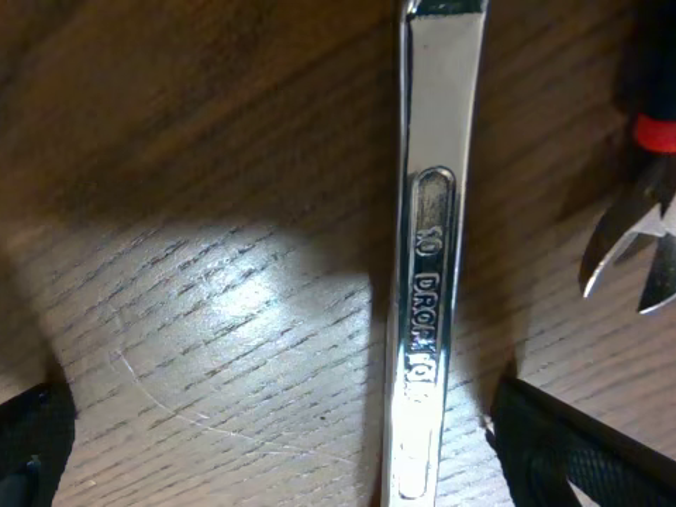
### For the gripper to line up with the red-handled pliers, what vertical move in the end effector's frame is needed?
up: 50 millimeters

### teleop check: sideways distance from claw to the red-handled pliers?
right: 57 millimeters

### What's the range from the camera to the red-handled pliers?
65 millimeters

